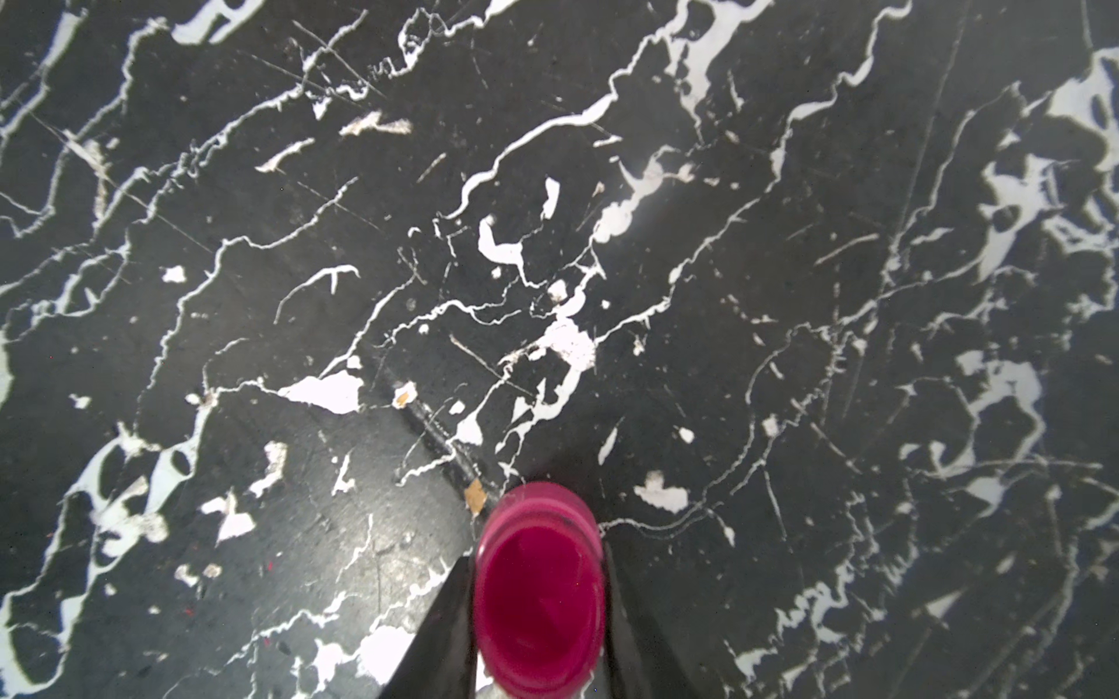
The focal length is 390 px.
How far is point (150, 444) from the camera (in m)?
0.11
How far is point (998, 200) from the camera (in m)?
0.11
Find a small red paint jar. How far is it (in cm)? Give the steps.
Location: (538, 571)
Edge pixels: (474, 590), (604, 590)
Size in the image = 604 - 474 = 130 px
True size ≈ 2.7 cm
Depth = focal length · true size / size in the image = 390 · 2.7 / 130 = 8.1 cm
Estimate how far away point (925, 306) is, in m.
0.11
